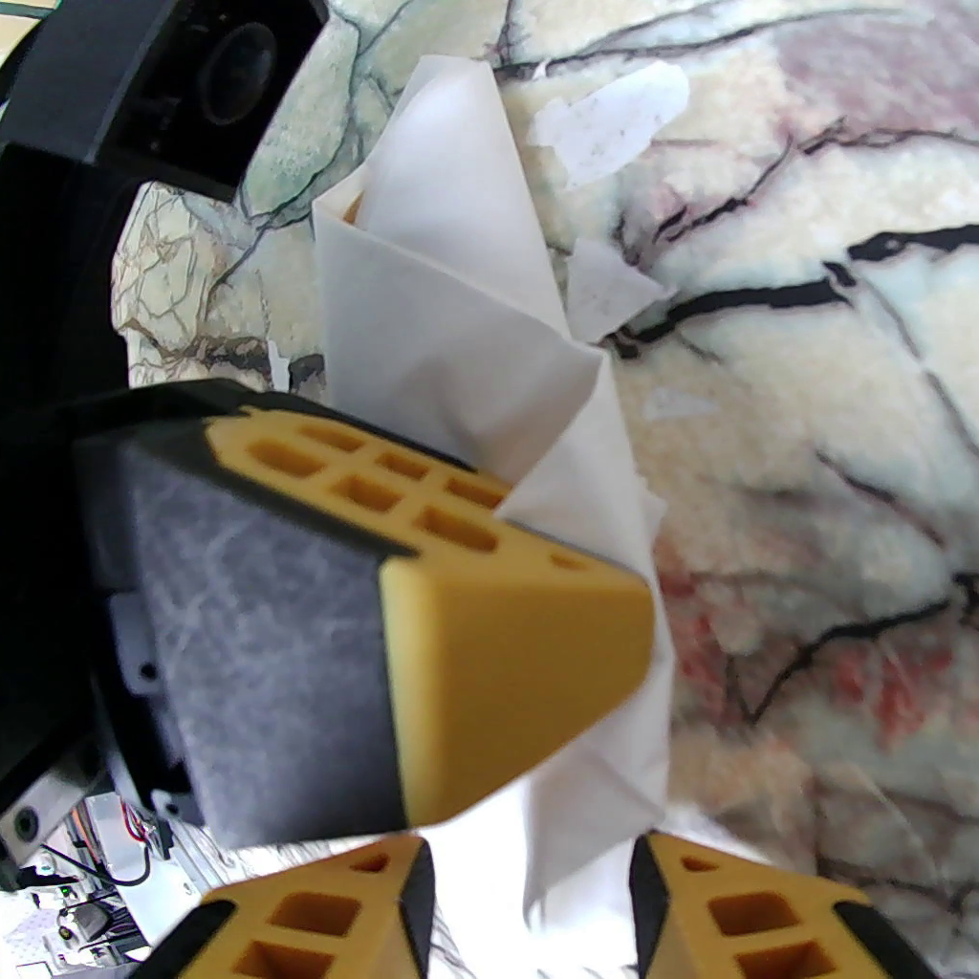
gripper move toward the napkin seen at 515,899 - left 1 centimeter, down 6 centimeters and forward 1 centimeter
